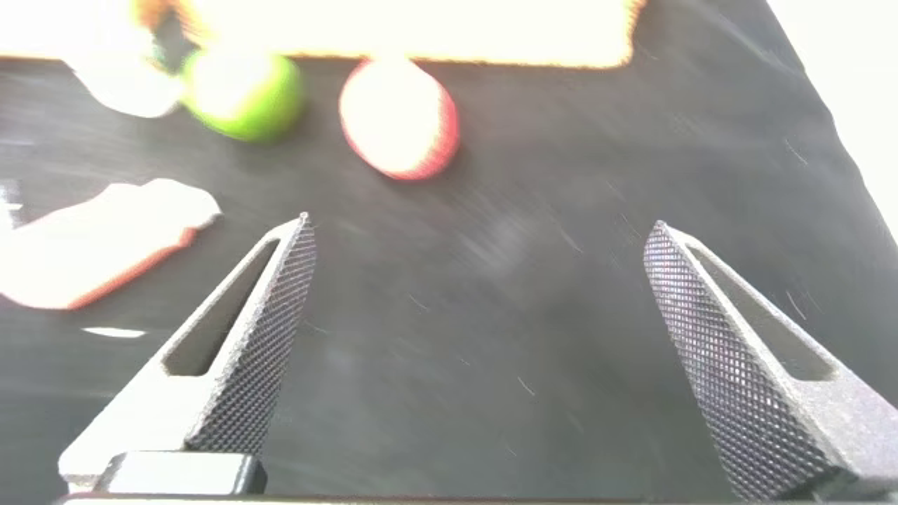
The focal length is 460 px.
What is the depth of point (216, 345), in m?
0.092
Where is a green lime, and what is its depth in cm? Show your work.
Position in the image: (244, 93)
Endpoints: (236, 138), (247, 51)
Span in pixels = √((247 - 236)² + (138 - 51)²) = 88 px
Physical span ≈ 6.5 cm
Depth = focal length × physical span / span in pixels = 460 × 6.5 / 88 = 34.0 cm
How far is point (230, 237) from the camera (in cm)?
32.6
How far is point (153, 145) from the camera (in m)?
0.378
